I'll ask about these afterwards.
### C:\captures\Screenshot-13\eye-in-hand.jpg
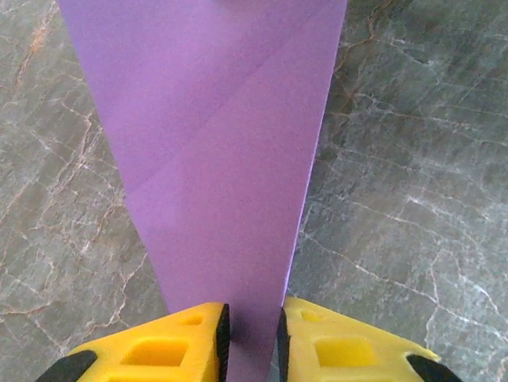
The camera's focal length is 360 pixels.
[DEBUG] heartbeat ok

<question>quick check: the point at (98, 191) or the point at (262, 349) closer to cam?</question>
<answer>point at (262, 349)</answer>
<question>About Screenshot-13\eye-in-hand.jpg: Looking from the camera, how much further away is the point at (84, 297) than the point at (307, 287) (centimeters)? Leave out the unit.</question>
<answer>2.4</answer>
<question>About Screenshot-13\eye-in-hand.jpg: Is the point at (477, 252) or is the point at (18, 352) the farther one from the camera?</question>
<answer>point at (18, 352)</answer>
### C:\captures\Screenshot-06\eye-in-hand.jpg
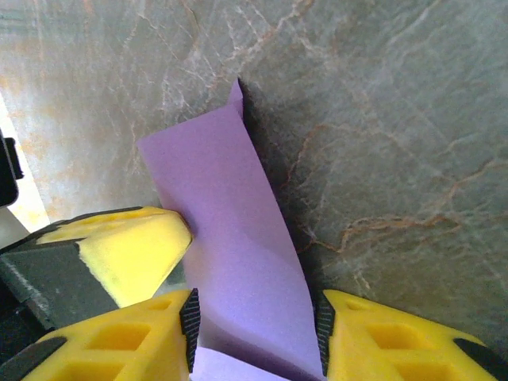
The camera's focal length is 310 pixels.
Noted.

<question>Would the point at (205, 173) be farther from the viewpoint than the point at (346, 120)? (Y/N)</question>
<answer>Y.</answer>
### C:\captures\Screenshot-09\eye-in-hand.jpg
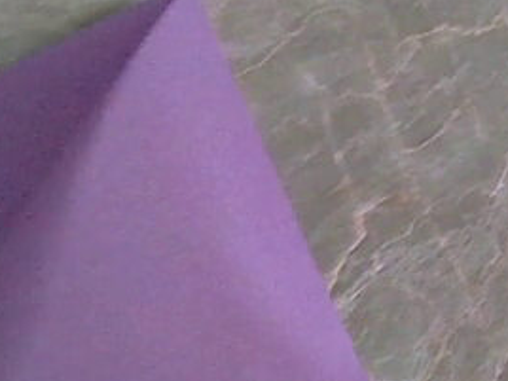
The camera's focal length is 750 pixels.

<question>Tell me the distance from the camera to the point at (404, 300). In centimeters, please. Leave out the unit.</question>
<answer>14.7</answer>
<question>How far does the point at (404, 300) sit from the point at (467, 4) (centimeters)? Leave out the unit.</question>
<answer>6.2</answer>
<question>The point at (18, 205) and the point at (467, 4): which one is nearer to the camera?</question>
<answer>point at (18, 205)</answer>
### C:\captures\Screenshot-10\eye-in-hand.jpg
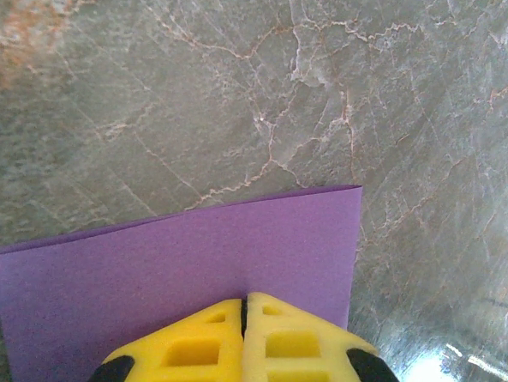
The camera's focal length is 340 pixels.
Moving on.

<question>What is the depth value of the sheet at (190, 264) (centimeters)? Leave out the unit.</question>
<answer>8.1</answer>
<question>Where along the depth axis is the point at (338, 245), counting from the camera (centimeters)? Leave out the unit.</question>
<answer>11.1</answer>
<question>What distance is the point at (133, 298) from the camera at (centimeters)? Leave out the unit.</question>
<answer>7.4</answer>
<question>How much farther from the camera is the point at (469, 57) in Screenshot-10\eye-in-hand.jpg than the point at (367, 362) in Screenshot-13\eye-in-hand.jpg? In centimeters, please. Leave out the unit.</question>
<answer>7.8</answer>
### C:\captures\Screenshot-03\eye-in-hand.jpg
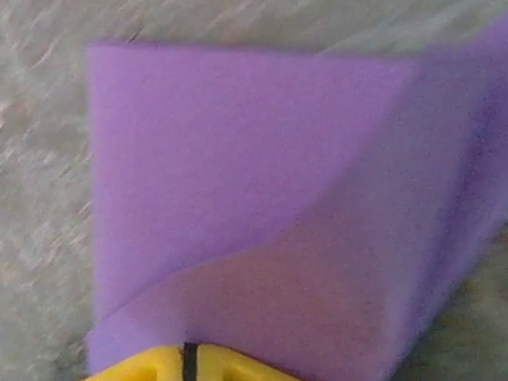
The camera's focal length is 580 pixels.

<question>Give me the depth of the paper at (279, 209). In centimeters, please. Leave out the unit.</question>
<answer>8.3</answer>
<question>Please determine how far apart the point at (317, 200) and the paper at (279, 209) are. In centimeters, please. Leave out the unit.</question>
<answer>0.7</answer>
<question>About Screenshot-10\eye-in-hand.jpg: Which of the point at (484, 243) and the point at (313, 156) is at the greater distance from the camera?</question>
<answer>point at (484, 243)</answer>
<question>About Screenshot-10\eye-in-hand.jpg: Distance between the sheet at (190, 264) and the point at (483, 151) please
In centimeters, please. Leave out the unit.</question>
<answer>16.6</answer>
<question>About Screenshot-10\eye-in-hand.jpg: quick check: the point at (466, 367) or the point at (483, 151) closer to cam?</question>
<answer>point at (483, 151)</answer>
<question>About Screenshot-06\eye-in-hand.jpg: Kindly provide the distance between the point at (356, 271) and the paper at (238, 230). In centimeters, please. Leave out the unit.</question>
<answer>4.2</answer>
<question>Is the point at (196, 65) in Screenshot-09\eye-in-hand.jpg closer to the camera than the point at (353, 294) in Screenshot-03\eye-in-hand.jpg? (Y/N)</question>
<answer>N.</answer>
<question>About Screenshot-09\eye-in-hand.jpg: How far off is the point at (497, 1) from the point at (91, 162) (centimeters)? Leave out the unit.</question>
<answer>9.9</answer>
